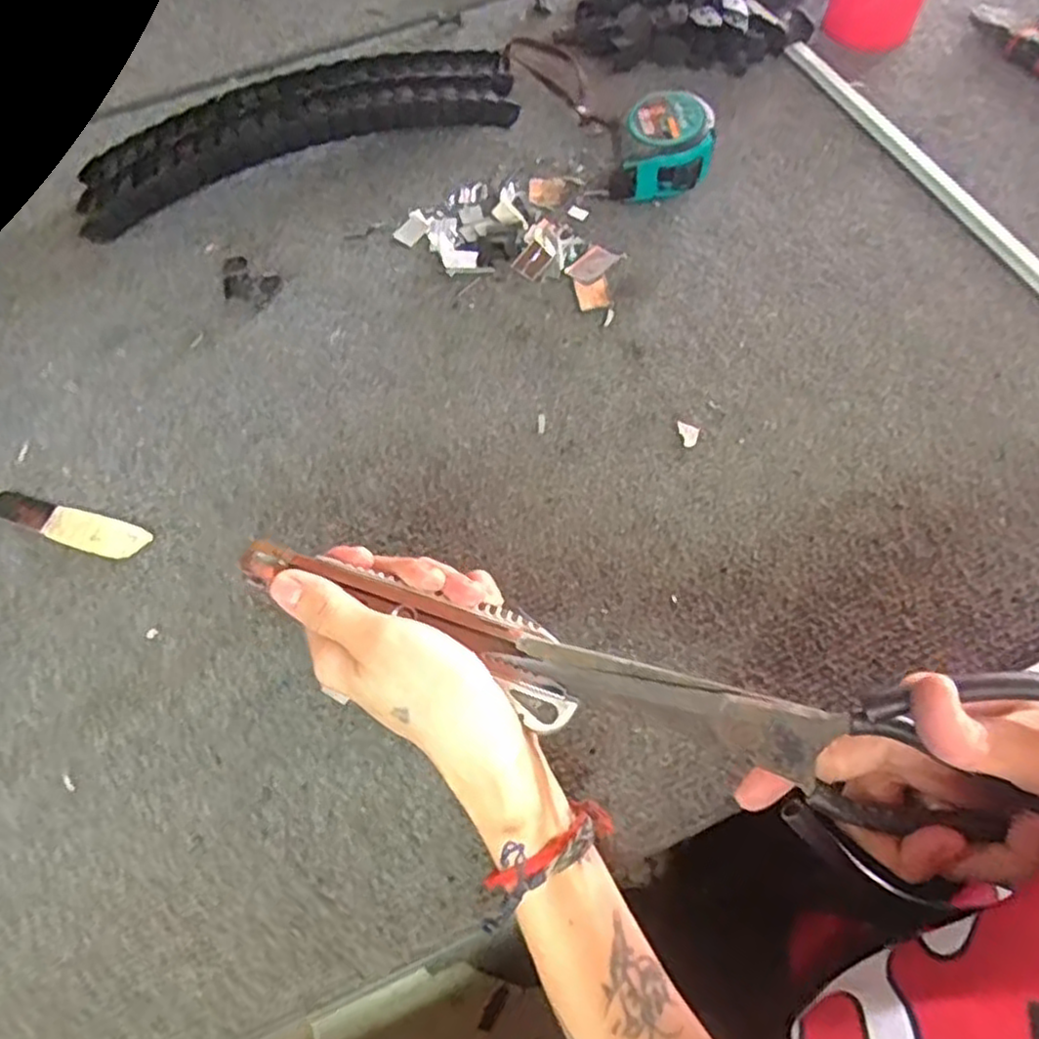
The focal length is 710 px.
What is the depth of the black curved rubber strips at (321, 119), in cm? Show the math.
Opposite edges: (80, 194), (510, 69)
Real size ~ 31.0 cm
Size in the image = sqrt((510 - 80)**2 + (194 - 69)**2) = 448 px
Depth = focal length * real size / size in the image = 710 * 31.0 / 448 = 49.1 cm
